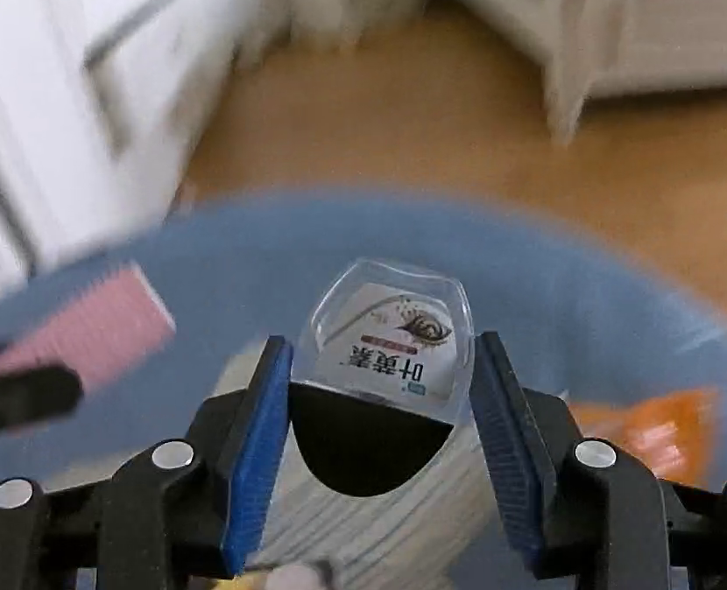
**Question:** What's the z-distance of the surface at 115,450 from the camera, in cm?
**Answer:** It's roughly 25.9 cm from the lens.

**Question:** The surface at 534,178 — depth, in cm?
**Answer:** I'd estimate 132.3 cm.

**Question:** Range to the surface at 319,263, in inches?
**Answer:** That's 12.9 in.

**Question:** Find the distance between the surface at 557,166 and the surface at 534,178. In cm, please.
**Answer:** Looks like 8.4 cm.

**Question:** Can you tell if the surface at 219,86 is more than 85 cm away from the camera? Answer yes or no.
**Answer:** Yes

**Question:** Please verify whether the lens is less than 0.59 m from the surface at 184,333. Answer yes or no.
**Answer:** Yes

